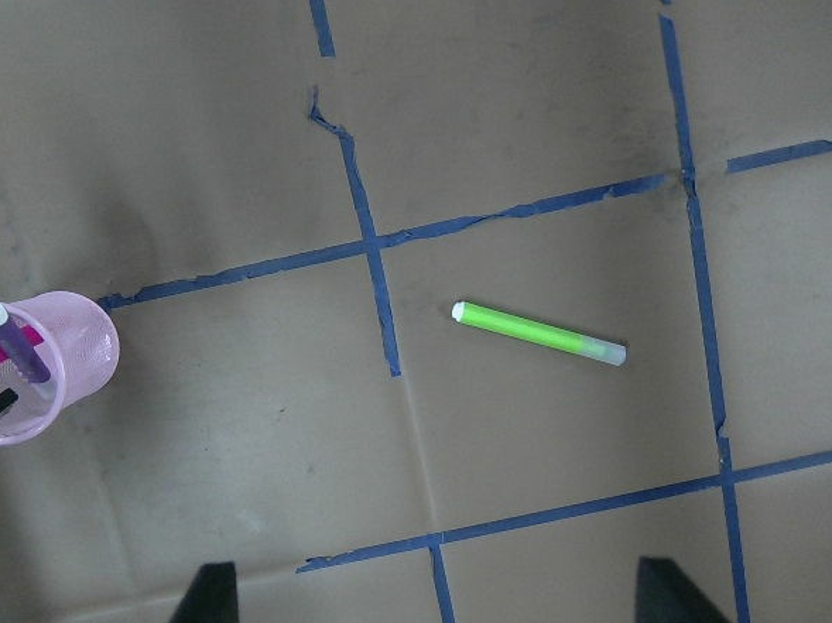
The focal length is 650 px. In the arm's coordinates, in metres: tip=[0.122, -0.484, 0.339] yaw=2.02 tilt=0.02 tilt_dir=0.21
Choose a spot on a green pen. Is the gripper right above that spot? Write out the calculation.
Green pen: at (489, 319)
Where the gripper would land: (403, 365)
Gap right in the image ≈ 0.063 m
Gap up in the image ≈ 0.035 m
Image right, in the arm's axes = (cos(yaw), sin(yaw)) = (cos(2.02), sin(2.02)) = (-0.434, 0.901)
Image up, in the arm's axes = (-sin(yaw), cos(yaw)) = (-0.901, -0.434)
Move = gap right × image right + gap up × image up = 0.063 × (-0.434, 0.901) + 0.035 × (-0.901, -0.434) = (-0.059, 0.042) m
Target = tip + move = (0.122, -0.484) + (-0.059, 0.042) = (0.063, -0.442) m
Distance to move = √((-0.059)² + 0.042²) = 0.072 m
Lined up (within 0.02 m)? 0.072 ≥ 0.02, so no
